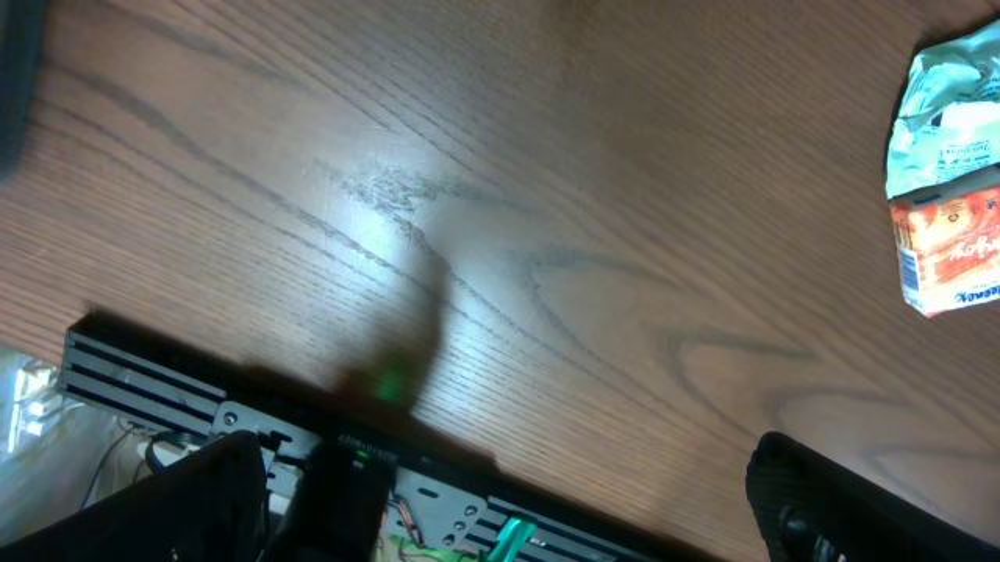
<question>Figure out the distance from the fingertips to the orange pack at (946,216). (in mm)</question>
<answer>About 308 mm.</answer>
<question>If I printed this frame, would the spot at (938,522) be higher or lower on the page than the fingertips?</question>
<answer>Lower.</answer>
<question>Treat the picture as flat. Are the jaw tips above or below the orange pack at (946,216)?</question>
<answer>Below.</answer>
